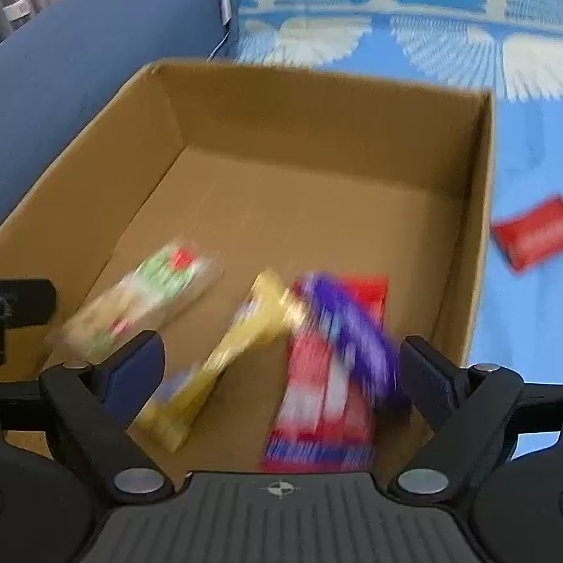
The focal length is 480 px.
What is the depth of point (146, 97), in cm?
37.9
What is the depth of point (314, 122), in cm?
36.3
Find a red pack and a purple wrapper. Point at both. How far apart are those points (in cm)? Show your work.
Red pack: pixel (326, 396), depth ~ 26.3 cm
Purple wrapper: pixel (352, 325), depth ~ 27.8 cm
Difference in the image plane ~ 4.2 cm
Depth difference = 27.8 - 26.3 = 1.5 cm
Distance = sqrt(difference in the image plane**2 + depth difference**2) = sqrt(4.2**2 + 1.5**2) = 4.5 cm
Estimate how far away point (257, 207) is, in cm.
38.8
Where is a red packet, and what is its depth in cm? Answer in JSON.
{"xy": [538, 232], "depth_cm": 34.9}
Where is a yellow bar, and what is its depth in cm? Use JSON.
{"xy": [223, 364], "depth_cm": 28.1}
